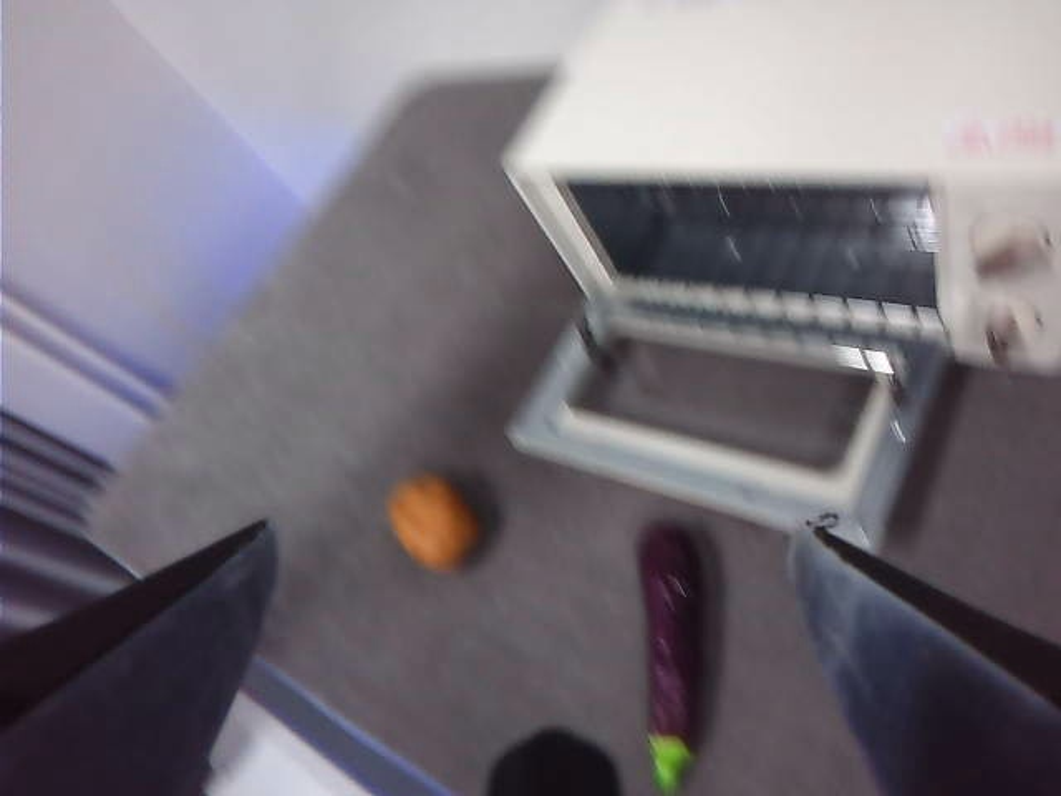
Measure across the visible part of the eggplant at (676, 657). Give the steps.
Actual size ≈ 3.3 cm
Endpoints: (649, 659), (700, 657)
Size in pixels = √((700 - 649)² + (659 - 657)²) = 51 px
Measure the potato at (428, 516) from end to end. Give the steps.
Actual size ≈ 8.4 cm
Endpoints: (405, 481), (460, 564)
Size in pixels = √((460 - 405)² + (564 - 481)²) = 100 px
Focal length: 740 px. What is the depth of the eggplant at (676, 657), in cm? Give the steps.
Depth = focal length · actual size / size in pixels = 740 · 3.3 / 51 = 47.9 cm
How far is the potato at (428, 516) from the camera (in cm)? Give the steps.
Depth = focal length · actual size / size in pixels = 740 · 8.4 / 100 = 62.2 cm
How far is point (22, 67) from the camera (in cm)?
122.2
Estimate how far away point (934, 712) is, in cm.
9.5
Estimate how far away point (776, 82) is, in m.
0.46
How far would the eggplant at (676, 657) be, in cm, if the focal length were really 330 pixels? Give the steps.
Depth = focal length · actual size / size in pixels = 330 · 3.3 / 51 = 21.4 cm
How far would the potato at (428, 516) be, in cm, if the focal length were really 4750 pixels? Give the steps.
Depth = focal length · actual size / size in pixels = 4750 · 8.4 / 100 = 399.0 cm
